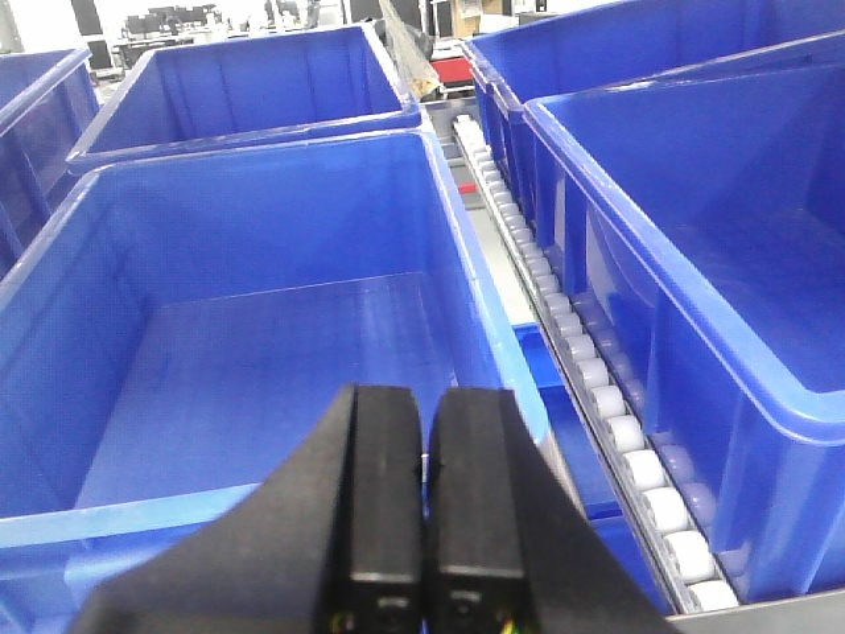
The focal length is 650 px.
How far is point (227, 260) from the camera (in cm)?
66.3
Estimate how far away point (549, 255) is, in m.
0.723
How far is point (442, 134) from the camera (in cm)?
116.5
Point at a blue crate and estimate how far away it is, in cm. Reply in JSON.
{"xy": [314, 85], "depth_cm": 105.9}
